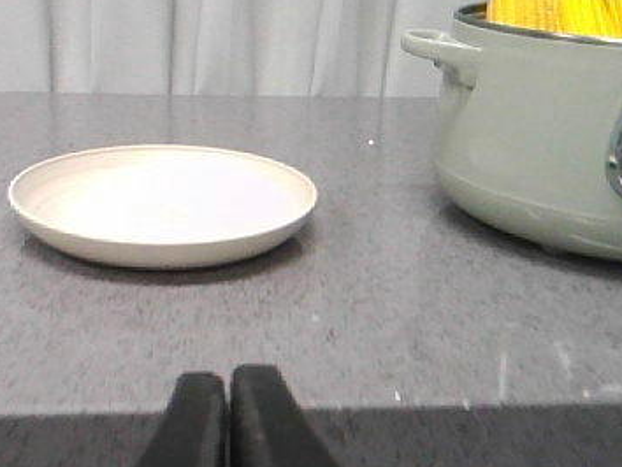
> Let me know the depth of the cream plate located at <162, 201>. Reply in plain English.
The cream plate located at <162, 201> lies at roughly 58.8 centimeters from the camera.
> For the log: distance between the surface at <540, 130> and the cream plate located at <162, 201>? Reply in plain English.
The actual distance between the surface at <540, 130> and the cream plate located at <162, 201> is close to 24.5 centimeters.
> Estimate the distance that separates the surface at <538, 35> and the surface at <36, 192>. Reply in plain English.
Straight-line distance, the surface at <538, 35> to the surface at <36, 192>: 32.3 centimeters.
> How far does the surface at <345, 199> lie from the point of view of this shot? Reply in plain English.
Relative to the camera, the surface at <345, 199> sits at a depth of 63.8 centimeters.
> Between the surface at <290, 352> and the surface at <345, 199>, what's the distance? Reply in plain English.
The estimated distance from the surface at <345, 199> to the surface at <290, 352> is 23.5 centimeters.
